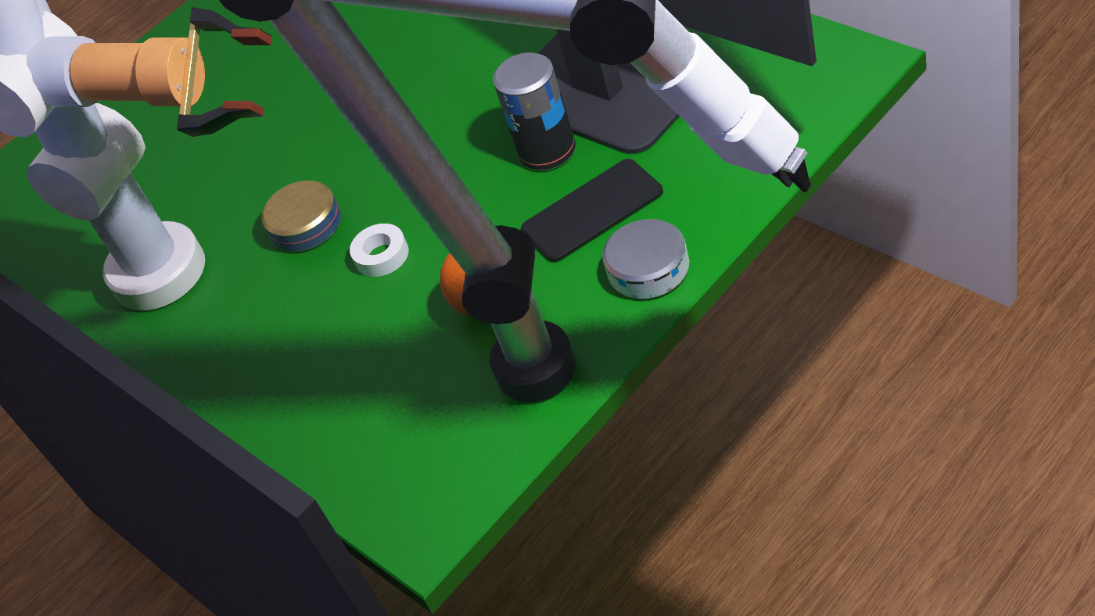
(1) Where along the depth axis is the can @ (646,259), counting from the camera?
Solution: 1.47 metres
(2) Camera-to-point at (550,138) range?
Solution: 1.61 metres
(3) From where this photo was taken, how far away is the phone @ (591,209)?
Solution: 1.57 metres
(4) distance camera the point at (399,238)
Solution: 1.60 metres
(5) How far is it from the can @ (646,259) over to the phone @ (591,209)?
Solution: 0.13 metres
